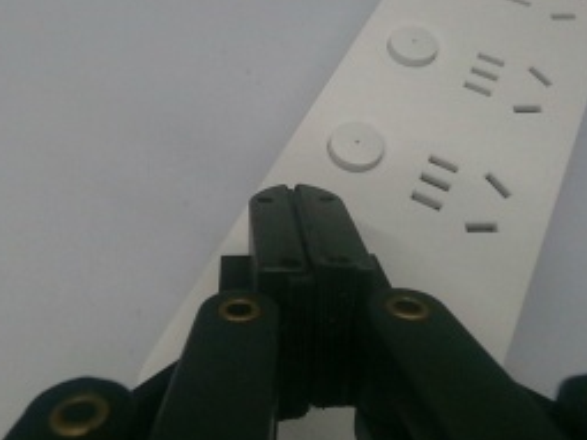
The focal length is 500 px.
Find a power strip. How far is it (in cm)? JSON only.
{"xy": [436, 137], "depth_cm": 13.9}
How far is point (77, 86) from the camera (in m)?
0.191
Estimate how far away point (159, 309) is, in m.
0.148
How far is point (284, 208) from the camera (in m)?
0.096
